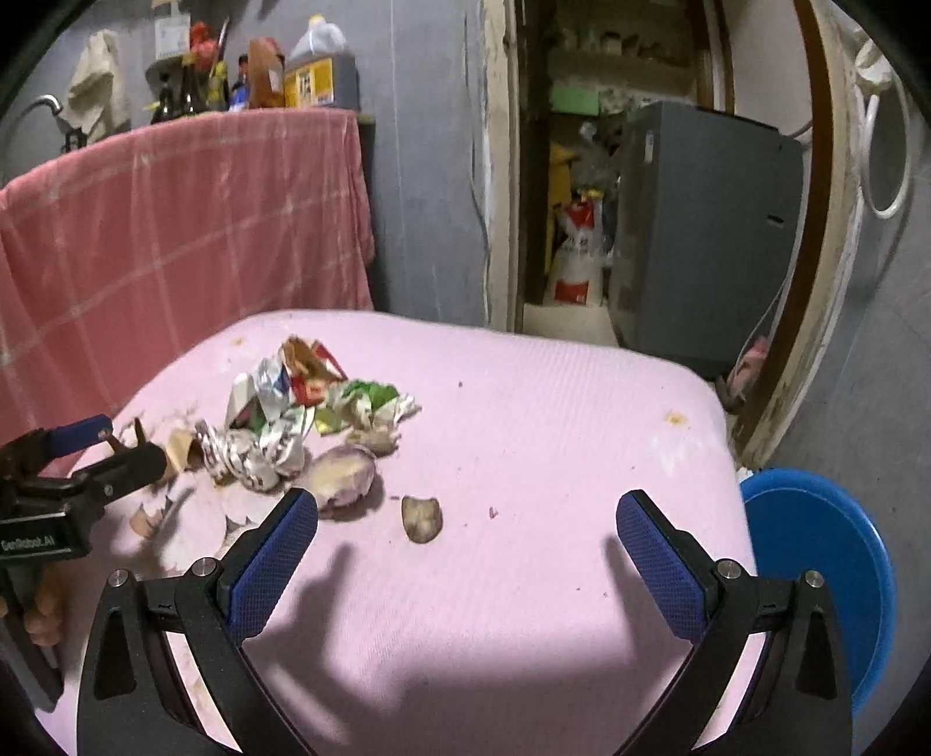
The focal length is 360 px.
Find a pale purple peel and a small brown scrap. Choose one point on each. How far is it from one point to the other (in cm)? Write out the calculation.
Pale purple peel: at (343, 474), depth ≈ 14.5 cm
Small brown scrap: at (422, 519), depth ≈ 13.8 cm
Difference in the image plane ≈ 3.8 cm
Depth difference = 14.5 − 13.8 = 0.7 cm
Total distance = √(difference in the image plane² + depth difference²) = √(3.8² + 0.7²) = 3.9 cm
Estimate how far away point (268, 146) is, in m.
0.319
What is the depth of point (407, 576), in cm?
12.3
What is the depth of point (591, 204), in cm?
128.6
